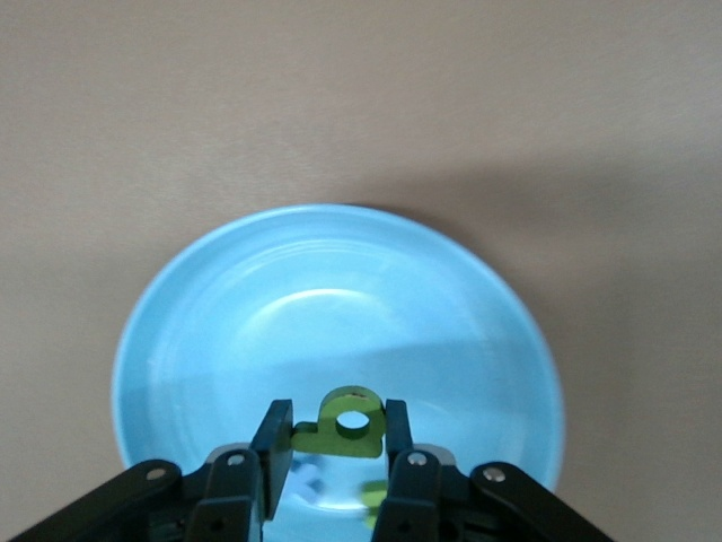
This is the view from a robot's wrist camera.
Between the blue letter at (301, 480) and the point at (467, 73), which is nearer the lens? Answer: the point at (467, 73)
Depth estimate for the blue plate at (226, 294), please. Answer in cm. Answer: 20.5 cm
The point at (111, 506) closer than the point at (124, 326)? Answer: yep
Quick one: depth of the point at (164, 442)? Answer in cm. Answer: 21.5 cm
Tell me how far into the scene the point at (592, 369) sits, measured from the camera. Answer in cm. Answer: 20.1 cm
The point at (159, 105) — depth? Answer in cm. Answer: 19.9 cm
